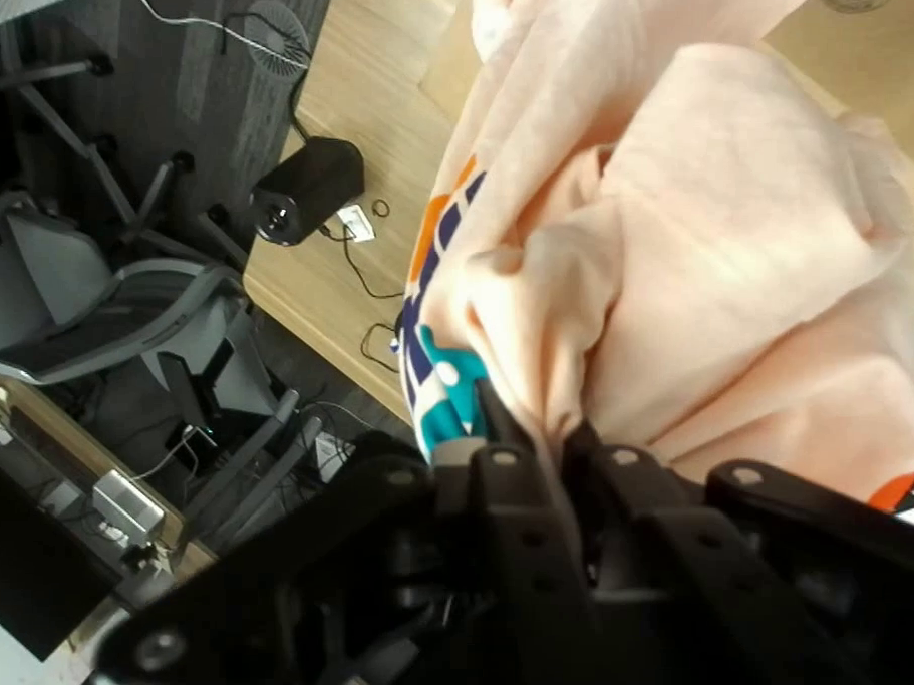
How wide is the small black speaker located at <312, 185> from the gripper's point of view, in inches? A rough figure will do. 4 inches
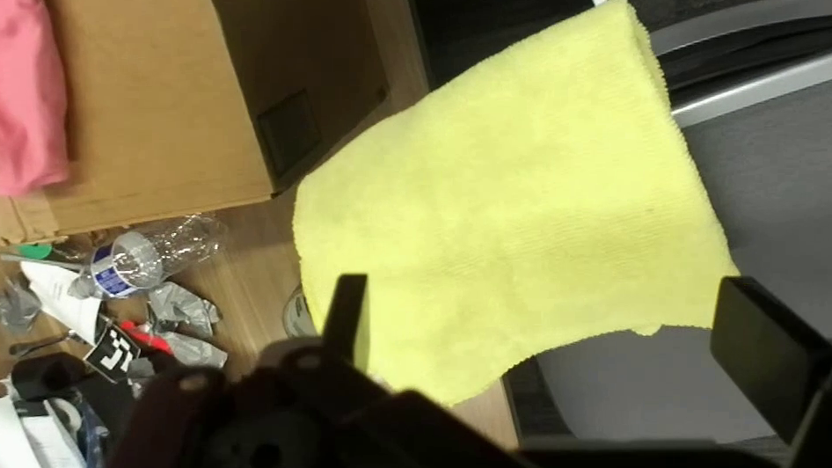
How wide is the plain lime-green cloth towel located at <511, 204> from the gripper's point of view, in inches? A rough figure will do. 6 inches
